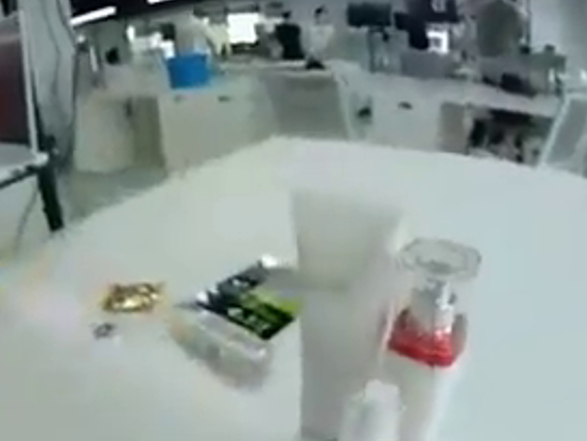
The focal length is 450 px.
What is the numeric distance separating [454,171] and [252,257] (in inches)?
23.05

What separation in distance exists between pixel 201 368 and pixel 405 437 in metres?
0.216

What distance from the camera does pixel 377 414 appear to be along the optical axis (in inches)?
7.59

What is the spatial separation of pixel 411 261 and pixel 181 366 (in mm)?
258

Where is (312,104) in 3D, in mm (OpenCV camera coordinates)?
(111, -545, 2129)

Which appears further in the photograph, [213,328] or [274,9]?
[274,9]

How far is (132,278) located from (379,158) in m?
0.699

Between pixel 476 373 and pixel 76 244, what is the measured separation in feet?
1.927

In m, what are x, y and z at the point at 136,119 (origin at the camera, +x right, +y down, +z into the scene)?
(-1.247, -0.848, 3.518)

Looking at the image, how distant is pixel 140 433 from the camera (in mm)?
308

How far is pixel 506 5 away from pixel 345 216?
14.912ft

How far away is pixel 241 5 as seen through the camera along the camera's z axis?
5.125 metres

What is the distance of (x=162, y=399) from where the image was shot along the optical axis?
13.65 inches

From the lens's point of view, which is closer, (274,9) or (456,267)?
(456,267)

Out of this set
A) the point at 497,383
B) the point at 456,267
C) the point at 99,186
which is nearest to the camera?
the point at 456,267

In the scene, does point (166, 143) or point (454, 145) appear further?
point (166, 143)

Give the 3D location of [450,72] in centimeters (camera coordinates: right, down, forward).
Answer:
(154.4, -136.0, 396.5)

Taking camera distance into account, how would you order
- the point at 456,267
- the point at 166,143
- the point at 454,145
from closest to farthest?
the point at 456,267 → the point at 454,145 → the point at 166,143

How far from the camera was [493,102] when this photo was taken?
231.1cm

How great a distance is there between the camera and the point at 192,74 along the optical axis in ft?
10.312

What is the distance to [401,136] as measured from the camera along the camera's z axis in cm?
242.0

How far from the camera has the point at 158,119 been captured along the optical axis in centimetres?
324.5

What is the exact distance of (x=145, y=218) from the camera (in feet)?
2.442
